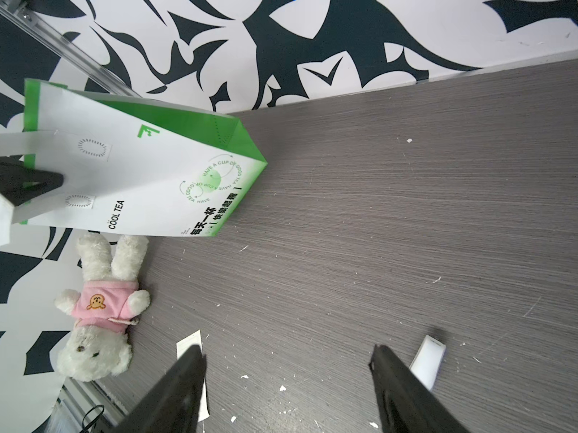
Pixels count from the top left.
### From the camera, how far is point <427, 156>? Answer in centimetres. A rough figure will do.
37

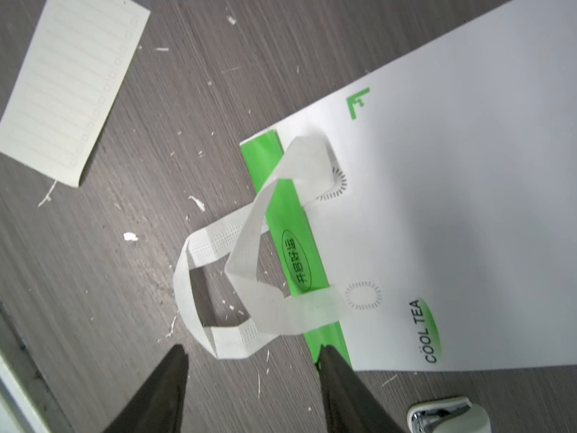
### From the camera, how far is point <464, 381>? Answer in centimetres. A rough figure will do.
24

